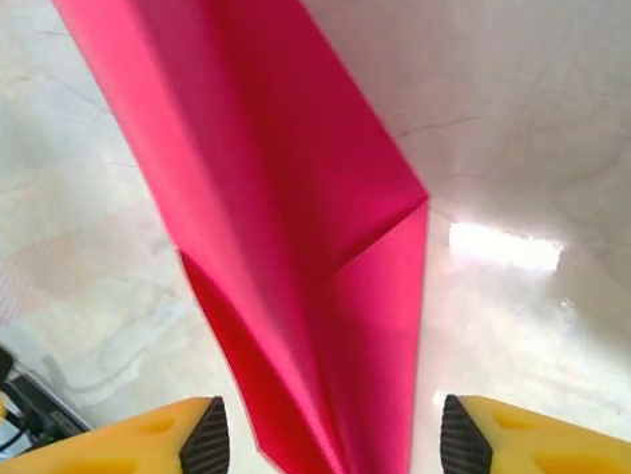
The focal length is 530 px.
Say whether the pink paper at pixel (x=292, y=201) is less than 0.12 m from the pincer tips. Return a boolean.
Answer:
true
